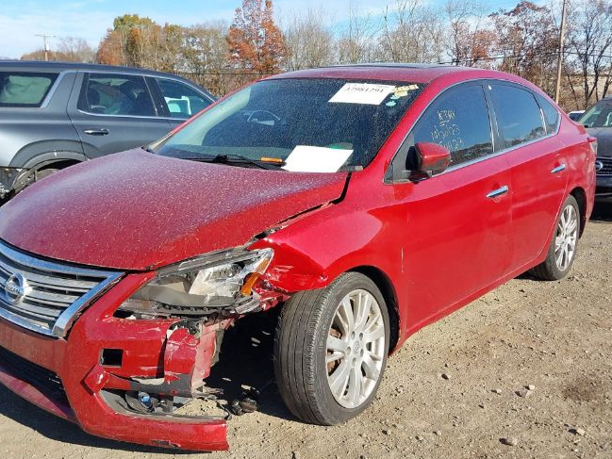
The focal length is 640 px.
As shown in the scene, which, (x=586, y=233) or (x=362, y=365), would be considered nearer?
(x=362, y=365)

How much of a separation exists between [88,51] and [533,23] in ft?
128

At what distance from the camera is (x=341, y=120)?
370 centimetres

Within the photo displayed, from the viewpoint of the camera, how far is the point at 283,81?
436 centimetres

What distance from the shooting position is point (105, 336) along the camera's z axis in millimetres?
2584

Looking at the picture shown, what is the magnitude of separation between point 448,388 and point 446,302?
1.67ft

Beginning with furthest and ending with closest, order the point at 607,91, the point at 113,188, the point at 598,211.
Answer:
the point at 607,91
the point at 598,211
the point at 113,188

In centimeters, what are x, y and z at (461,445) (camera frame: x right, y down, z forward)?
(72, 100, 301)

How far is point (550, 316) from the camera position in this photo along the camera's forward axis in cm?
466

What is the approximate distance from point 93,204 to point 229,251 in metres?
0.85

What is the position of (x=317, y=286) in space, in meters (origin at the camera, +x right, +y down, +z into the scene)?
(0.05, 0.25, 2.85)

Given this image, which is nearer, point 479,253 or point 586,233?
point 479,253

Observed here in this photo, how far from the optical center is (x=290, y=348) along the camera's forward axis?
2.85 meters

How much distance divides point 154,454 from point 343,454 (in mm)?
854

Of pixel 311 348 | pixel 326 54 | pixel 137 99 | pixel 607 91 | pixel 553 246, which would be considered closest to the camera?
pixel 311 348

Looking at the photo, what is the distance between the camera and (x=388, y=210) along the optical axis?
128 inches

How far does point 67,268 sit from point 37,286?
20 cm

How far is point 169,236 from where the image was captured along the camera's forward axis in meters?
2.75

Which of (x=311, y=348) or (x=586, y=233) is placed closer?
(x=311, y=348)

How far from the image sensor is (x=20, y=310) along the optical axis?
287 centimetres

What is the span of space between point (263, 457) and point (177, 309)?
2.64 feet

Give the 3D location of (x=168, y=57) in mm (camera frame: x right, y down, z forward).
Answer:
(-8216, -10299, 38202)

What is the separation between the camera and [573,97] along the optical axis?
107 ft
